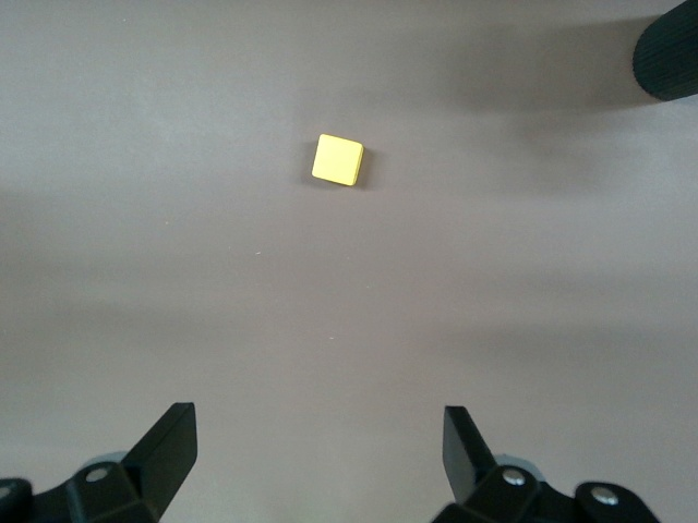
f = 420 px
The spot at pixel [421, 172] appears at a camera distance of 53.0 centimeters.
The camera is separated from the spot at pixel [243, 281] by 57.4 centimeters.
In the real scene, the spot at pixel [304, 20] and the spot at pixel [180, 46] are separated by 16.0 centimeters, point to point.
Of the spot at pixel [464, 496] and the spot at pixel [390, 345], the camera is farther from the spot at pixel [390, 345].
